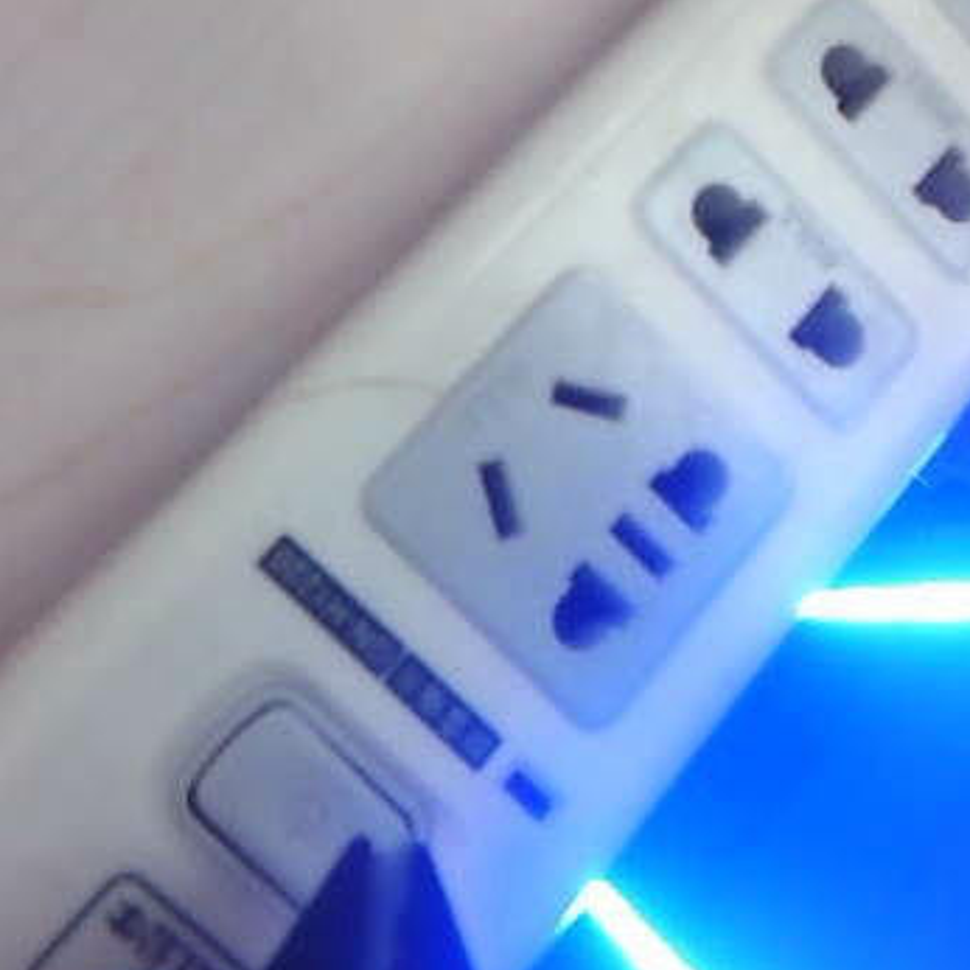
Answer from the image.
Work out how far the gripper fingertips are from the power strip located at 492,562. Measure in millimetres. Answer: Around 34 millimetres, I'd say.
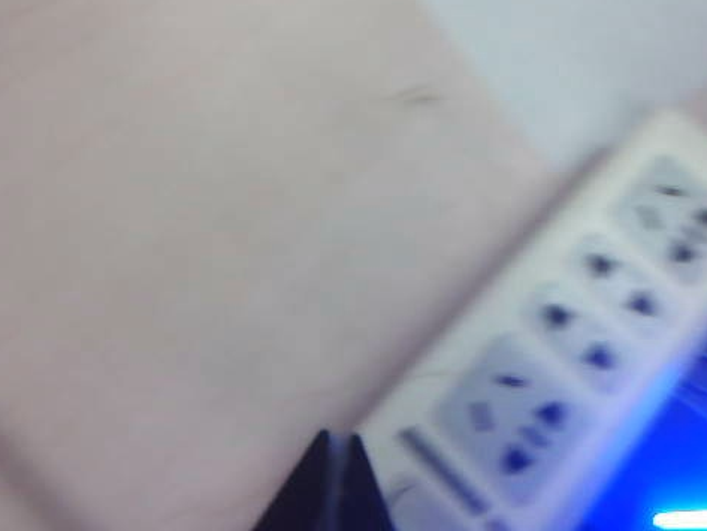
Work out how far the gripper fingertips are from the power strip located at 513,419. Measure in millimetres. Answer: Around 112 millimetres, I'd say.
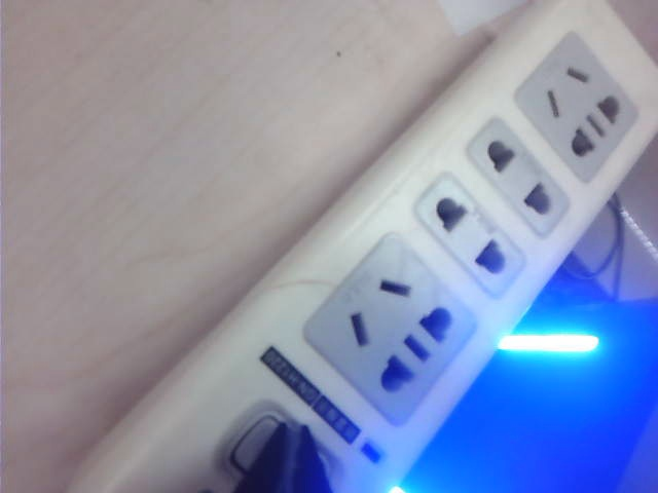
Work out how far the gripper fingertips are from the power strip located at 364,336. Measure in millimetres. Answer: Around 28 millimetres, I'd say.
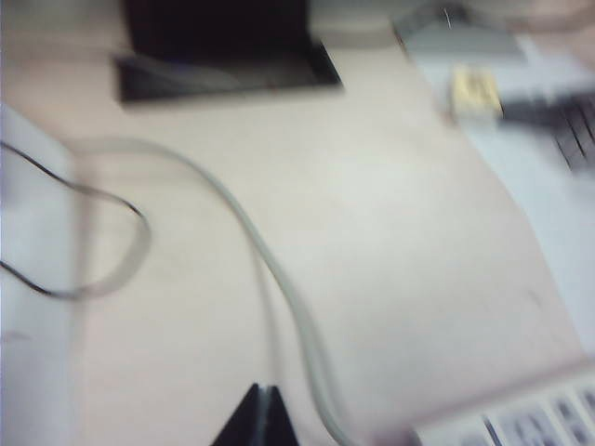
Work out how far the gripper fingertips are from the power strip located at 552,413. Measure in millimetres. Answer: Around 271 millimetres, I'd say.
